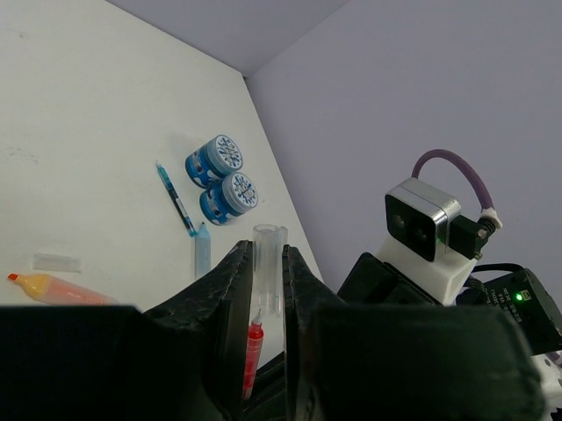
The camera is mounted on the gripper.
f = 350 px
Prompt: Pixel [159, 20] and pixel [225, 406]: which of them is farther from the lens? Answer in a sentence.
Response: Checking pixel [159, 20] against pixel [225, 406], the farther from the camera turns out to be pixel [159, 20].

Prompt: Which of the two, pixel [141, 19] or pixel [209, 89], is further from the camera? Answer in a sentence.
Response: Seen from the camera, of pixel [141, 19] and pixel [209, 89] the further one is pixel [209, 89].

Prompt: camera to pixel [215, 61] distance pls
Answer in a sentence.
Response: Measured from the camera, pixel [215, 61] is 79.8 centimetres away.

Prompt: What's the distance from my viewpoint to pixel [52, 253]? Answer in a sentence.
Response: Relative to the camera, pixel [52, 253] sits at a depth of 33.6 centimetres.

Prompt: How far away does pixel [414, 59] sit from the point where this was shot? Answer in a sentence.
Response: In camera coordinates, pixel [414, 59] has a depth of 71.5 centimetres.

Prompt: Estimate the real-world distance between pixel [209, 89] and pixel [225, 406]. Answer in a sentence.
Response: The actual distance between pixel [209, 89] and pixel [225, 406] is close to 72.6 centimetres.

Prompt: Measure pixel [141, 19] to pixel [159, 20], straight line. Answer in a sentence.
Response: The Euclidean distance from pixel [141, 19] to pixel [159, 20] measures 3.2 centimetres.

